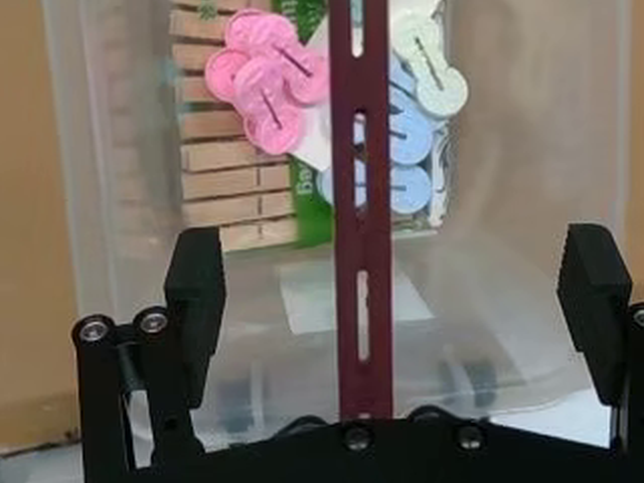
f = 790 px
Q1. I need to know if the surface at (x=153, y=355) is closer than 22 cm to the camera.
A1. yep

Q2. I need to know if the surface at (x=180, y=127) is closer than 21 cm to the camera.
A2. nope

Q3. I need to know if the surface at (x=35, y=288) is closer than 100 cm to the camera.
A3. yep

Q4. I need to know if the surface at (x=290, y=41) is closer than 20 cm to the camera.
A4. nope

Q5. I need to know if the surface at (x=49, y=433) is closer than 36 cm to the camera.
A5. nope

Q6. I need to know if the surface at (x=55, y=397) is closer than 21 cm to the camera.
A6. nope

